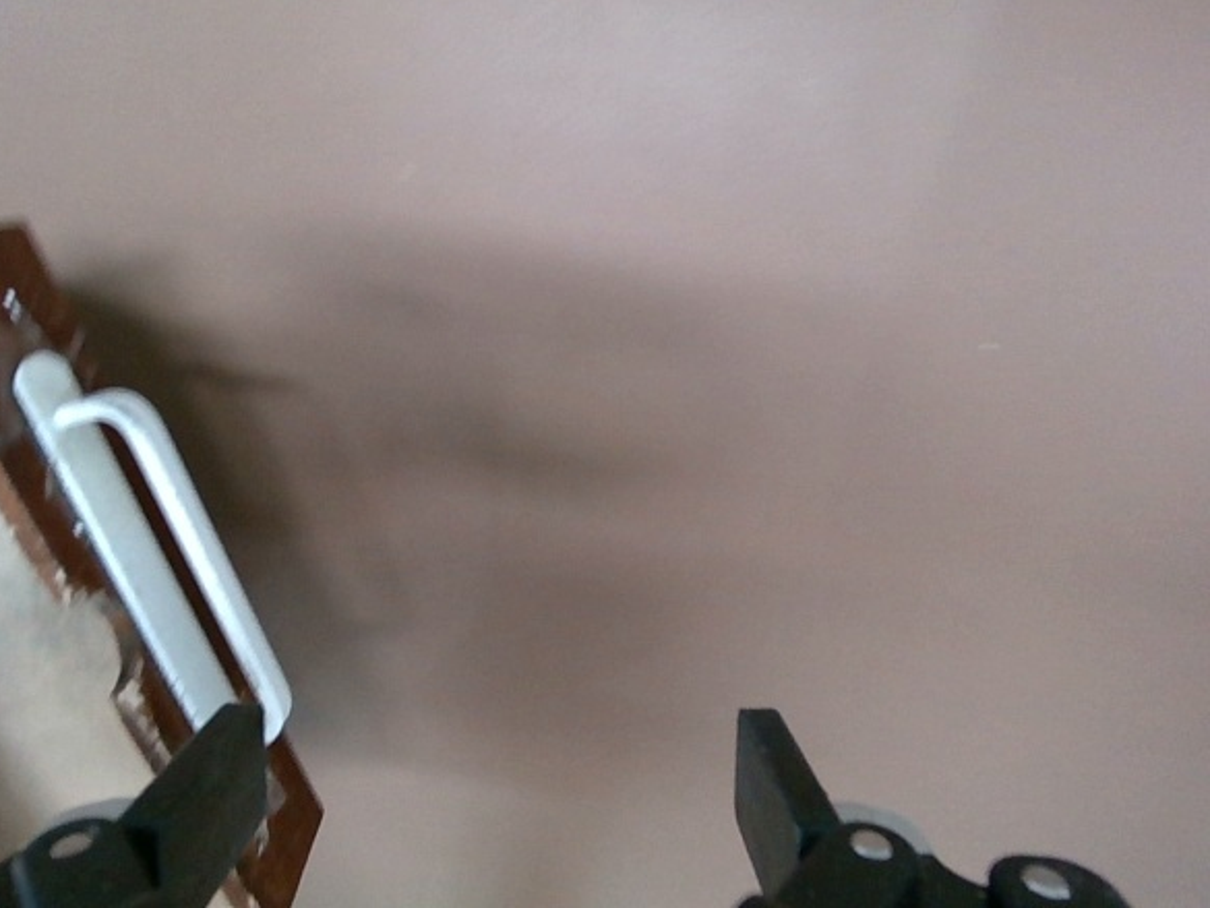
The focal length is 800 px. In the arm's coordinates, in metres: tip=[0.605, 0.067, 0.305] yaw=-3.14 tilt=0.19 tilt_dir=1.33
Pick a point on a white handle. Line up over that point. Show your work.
White handle: at (58, 410)
Where the gripper would land: (554, 324)
Offset right in the image ≈ -0.184 m
Offset up in the image ≈ 0.005 m, ignoring height (the point only appears below the landing spot because of the viewpoint)
Image right, in the arm's axes = (cos(yaw), sin(yaw)) = (cos(-3.14), sin(-3.14)) = (-1.000, -0.002)
Image up, in the arm's axes = (-sin(yaw), cos(yaw)) = (0.002, -1.000)
Move = offset right * image right + offset up * image up = -0.184 * (-1.000, -0.002) + 0.005 * (0.002, -1.000) = (0.184, -0.005) m
Goal = tip + move = (0.605, 0.067) + (0.184, -0.005) = (0.789, 0.062) m
Length of the move = sqrt(0.184^2 + (-0.005)^2) = 0.184 m
Lined up before the move (within 0.02 m)? 0.184 >= 0.02, so no
